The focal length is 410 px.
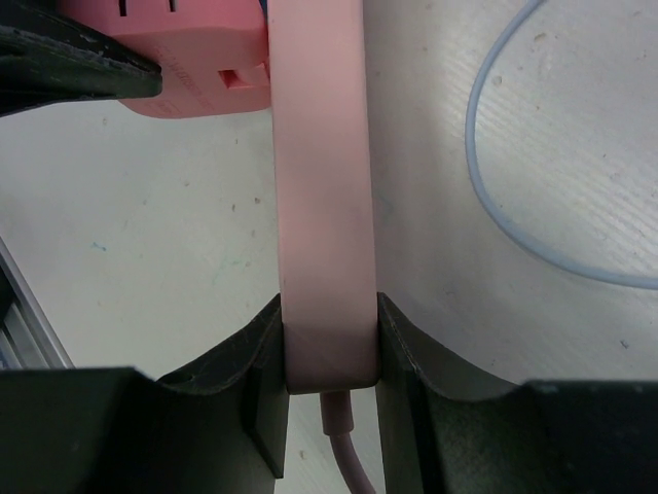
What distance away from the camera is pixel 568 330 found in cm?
13.7

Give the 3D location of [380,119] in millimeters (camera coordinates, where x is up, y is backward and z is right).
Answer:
(55, -167, 18)

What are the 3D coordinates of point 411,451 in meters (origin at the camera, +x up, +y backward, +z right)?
(-0.036, -0.073, 0.014)

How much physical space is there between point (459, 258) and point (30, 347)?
0.322 meters

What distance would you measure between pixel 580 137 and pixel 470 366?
0.321ft

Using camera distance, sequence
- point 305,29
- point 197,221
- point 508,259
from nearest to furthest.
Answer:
1. point 305,29
2. point 508,259
3. point 197,221

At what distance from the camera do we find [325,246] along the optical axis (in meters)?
0.112

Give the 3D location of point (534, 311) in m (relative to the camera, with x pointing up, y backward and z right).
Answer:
(-0.020, -0.142, 0.069)

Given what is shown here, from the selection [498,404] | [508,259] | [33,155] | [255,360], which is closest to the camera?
[498,404]

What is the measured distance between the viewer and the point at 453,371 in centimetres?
7.7

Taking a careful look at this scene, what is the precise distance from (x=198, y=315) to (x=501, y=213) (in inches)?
6.31

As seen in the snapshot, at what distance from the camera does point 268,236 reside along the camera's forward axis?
0.195m

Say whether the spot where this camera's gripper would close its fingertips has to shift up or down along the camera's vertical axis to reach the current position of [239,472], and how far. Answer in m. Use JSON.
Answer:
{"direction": "down", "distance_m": 0.021}

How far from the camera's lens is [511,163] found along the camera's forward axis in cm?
14.4

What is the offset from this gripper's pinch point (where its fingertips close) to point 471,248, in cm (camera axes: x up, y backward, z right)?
(2.0, -0.2, 5.2)

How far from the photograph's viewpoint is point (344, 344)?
0.112 m

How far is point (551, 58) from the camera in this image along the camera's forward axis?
13.7 centimetres

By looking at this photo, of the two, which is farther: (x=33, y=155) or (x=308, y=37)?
(x=33, y=155)

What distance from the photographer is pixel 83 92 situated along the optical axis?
11.1cm

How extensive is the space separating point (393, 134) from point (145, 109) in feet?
0.311

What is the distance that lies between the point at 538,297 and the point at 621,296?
0.080ft

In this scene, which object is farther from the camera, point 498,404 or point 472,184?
point 472,184

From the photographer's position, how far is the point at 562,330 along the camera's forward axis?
0.138m

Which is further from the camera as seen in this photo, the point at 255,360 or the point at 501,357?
the point at 501,357

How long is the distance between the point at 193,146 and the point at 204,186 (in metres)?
0.023

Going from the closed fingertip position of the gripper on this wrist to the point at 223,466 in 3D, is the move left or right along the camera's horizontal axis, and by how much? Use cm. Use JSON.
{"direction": "left", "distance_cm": 1.7}

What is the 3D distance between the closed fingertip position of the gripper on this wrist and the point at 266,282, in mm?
57
